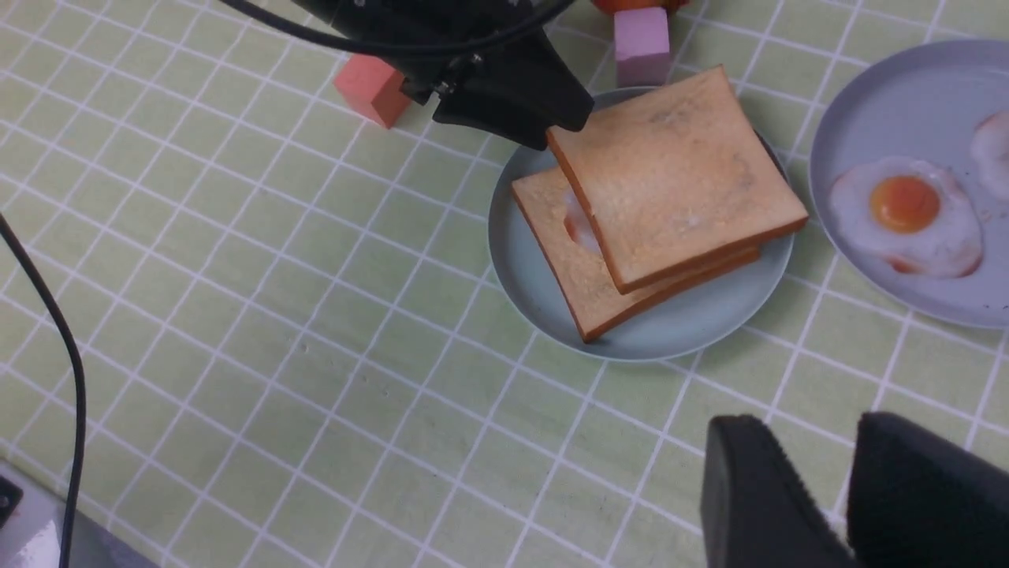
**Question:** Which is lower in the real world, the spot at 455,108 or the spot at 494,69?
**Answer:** spot at 455,108

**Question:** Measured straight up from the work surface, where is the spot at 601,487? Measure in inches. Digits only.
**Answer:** 0.0

